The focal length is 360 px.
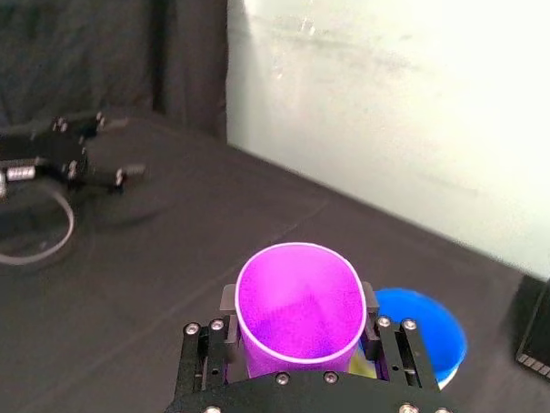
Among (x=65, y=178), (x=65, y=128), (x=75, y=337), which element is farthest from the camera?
(x=65, y=128)

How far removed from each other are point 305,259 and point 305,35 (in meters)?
0.73

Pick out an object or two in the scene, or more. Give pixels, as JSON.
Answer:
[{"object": "blue cup", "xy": [423, 327]}]

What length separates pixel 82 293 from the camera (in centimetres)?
34.5

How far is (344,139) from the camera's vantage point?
81.8 cm

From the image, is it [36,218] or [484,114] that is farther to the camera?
[484,114]

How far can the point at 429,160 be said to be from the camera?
69.9 centimetres

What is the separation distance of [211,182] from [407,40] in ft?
1.46

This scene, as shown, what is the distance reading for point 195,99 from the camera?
86.3cm

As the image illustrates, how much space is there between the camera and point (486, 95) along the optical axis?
0.59 m

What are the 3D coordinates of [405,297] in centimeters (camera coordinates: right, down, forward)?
(8.8, 6.2, 24.0)

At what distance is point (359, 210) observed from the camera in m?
0.50

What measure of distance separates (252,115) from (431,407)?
943mm

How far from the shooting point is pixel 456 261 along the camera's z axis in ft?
1.37

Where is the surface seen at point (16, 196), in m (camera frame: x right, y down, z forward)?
(-0.349, -0.013, 0.479)

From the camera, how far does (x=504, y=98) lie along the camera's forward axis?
22.83 inches

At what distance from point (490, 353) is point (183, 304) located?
0.28 m

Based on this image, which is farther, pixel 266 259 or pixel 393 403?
pixel 266 259
